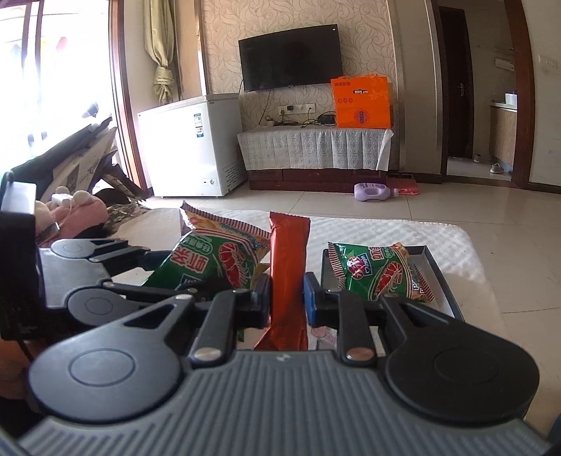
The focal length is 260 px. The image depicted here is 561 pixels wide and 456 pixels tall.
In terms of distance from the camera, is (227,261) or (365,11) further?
(365,11)

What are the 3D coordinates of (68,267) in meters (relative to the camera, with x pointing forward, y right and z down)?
(0.135, -0.156, 0.036)

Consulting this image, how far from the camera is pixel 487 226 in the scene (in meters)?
1.293

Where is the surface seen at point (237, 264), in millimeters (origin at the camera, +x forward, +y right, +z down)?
(229, -43, 42)

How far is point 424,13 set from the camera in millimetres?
1441

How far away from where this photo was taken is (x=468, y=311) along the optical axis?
279 millimetres

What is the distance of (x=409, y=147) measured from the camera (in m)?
2.019

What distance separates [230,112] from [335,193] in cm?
114.6

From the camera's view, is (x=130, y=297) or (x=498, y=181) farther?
(x=498, y=181)

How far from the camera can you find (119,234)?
0.632 meters

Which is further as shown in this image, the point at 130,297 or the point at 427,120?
the point at 427,120

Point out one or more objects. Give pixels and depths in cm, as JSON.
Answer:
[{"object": "long red-orange snack packet", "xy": [288, 267], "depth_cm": 14.3}, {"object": "purple bottle", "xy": [373, 192], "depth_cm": 177.5}, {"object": "TV cabinet", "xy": [316, 151], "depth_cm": 192.3}, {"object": "white freezer", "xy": [189, 147], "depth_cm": 203.6}, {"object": "grey tray", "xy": [436, 272], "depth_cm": 32.3}]

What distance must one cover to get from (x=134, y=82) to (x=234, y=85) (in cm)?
108.0

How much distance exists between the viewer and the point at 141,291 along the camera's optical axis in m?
0.150

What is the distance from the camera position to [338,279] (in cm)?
33.6

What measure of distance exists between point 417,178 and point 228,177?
165.8 centimetres

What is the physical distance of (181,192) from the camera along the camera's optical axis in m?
2.283

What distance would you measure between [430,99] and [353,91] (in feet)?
2.507
